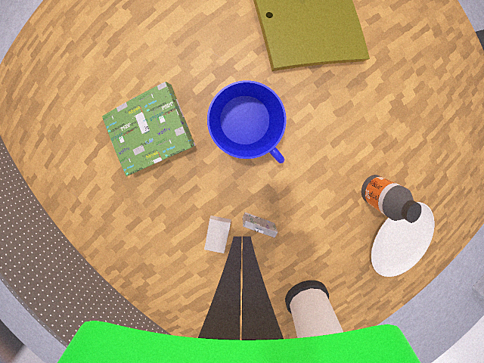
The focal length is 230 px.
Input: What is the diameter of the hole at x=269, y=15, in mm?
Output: 11
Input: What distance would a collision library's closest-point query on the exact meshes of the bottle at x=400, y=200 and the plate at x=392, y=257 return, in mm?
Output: 36
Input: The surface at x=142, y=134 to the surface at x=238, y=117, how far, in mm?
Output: 144
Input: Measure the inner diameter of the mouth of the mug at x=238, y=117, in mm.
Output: 88
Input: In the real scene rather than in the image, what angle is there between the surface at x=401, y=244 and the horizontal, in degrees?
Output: 0
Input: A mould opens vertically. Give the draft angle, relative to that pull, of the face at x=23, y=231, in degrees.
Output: 0
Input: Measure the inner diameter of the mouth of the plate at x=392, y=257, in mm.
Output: 171
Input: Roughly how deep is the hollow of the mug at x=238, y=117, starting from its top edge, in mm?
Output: 77
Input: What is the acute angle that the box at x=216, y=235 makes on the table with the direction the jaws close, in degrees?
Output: 79
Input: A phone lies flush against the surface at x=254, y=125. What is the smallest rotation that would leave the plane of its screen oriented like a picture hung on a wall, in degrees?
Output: 90
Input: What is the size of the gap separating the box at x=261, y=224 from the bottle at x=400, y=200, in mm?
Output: 164
